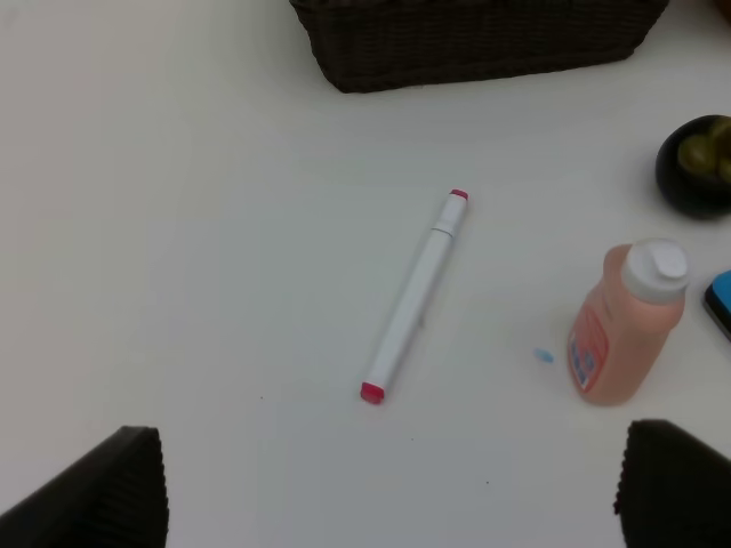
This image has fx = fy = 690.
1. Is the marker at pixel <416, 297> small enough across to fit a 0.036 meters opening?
yes
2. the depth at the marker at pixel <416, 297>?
394 millimeters, roughly.
